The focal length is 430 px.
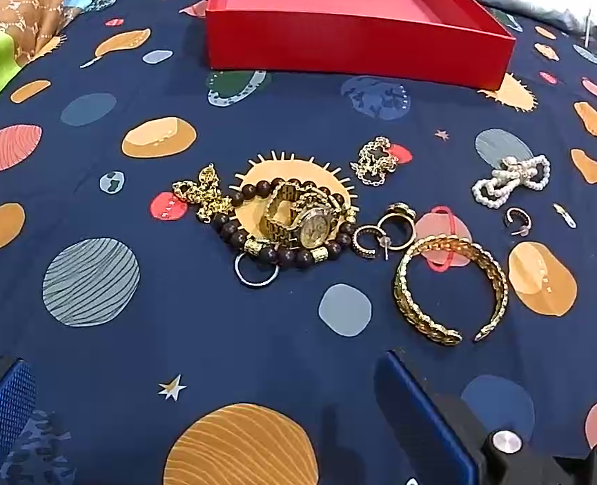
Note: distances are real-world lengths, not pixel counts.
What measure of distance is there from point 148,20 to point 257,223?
0.940ft

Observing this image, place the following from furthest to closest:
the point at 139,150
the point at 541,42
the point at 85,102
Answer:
the point at 541,42, the point at 85,102, the point at 139,150

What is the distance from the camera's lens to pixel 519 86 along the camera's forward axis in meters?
0.332

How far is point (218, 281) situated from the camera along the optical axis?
18.6 cm

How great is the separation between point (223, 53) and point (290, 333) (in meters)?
0.212

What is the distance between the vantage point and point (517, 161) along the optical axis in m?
0.263

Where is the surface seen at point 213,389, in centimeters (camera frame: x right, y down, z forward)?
(-3.1, 5.7, 15.4)

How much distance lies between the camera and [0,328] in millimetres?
154

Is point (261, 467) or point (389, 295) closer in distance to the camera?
point (261, 467)

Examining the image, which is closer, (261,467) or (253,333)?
(261,467)

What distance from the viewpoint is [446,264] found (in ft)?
0.670

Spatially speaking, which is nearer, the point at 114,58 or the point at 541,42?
the point at 114,58

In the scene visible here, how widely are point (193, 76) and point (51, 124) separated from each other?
0.361 feet

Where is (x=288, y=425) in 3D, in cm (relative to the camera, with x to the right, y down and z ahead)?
(-0.1, 6.8, 15.0)

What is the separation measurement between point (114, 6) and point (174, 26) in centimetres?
12.2

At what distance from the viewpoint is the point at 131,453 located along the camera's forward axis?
133 mm

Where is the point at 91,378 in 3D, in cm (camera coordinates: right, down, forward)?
(-8.0, 5.6, 14.9)

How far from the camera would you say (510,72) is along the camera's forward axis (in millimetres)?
347

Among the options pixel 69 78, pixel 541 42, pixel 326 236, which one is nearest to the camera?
pixel 326 236

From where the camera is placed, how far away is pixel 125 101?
0.267m

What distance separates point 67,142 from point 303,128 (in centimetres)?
15.1

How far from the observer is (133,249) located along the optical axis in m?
0.190

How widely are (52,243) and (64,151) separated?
0.077m
